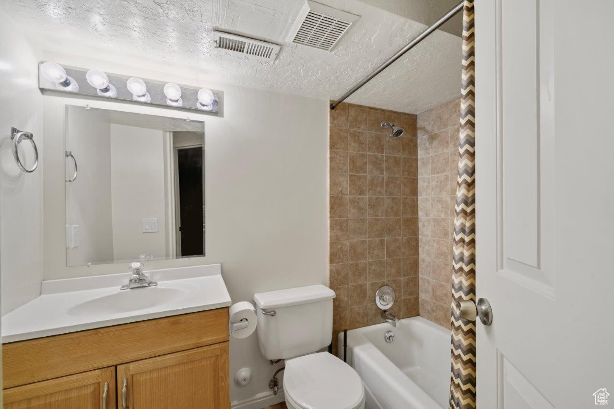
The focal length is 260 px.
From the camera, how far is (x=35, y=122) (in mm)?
1335

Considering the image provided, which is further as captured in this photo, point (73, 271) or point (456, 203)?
point (73, 271)

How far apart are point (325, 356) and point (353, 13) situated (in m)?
1.84

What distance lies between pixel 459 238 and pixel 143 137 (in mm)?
1730

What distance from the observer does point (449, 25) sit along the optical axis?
122 centimetres

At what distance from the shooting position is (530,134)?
1.64ft

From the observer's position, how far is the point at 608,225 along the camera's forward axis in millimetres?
344

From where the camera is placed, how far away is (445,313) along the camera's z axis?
2062 millimetres

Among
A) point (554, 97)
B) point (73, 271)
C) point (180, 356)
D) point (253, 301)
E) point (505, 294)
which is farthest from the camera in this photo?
point (253, 301)

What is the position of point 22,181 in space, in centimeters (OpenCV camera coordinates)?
(-132, -11, 123)

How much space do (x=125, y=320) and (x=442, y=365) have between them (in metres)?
2.01

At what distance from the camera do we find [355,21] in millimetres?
1150

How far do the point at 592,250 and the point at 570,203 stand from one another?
8 cm

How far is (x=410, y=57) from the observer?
4.71 ft

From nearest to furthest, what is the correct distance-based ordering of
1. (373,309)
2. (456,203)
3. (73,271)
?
(456,203) → (73,271) → (373,309)

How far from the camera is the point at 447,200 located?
2039 millimetres

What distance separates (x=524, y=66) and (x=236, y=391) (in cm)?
215

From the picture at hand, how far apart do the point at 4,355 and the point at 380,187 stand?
7.19 ft

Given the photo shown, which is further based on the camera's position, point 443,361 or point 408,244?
point 408,244

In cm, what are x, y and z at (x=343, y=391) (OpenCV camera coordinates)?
(18, 95, 134)

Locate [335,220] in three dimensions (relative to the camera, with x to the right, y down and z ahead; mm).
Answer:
(214, 121, 2016)

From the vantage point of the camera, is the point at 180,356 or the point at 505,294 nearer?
the point at 505,294

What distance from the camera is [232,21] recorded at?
1.18m
